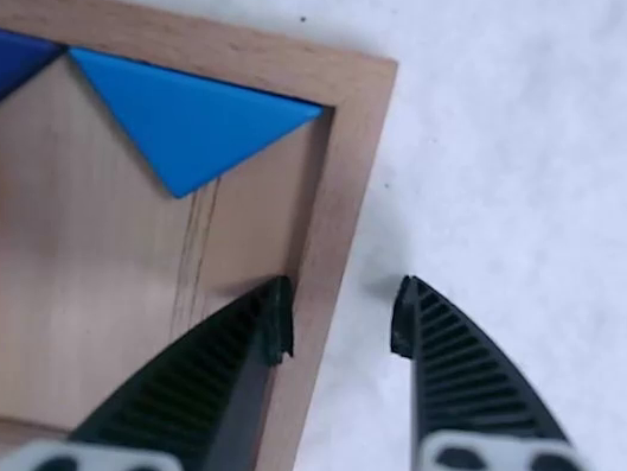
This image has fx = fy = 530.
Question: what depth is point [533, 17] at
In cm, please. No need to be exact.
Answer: 10cm

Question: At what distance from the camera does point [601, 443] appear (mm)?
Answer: 138mm

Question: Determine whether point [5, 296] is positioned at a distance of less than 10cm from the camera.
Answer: no

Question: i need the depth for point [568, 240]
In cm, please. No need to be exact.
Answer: 12cm

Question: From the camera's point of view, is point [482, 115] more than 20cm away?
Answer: no

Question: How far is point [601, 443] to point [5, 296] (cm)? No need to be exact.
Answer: 15cm

